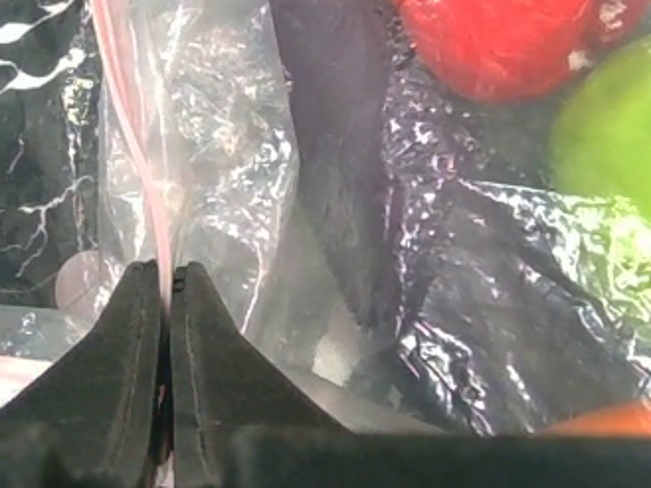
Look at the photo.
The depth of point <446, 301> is 194 millimetres.
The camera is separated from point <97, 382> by 89 millimetres.
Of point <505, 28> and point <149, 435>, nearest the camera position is point <149, 435>.
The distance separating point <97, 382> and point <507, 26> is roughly 128 millimetres.
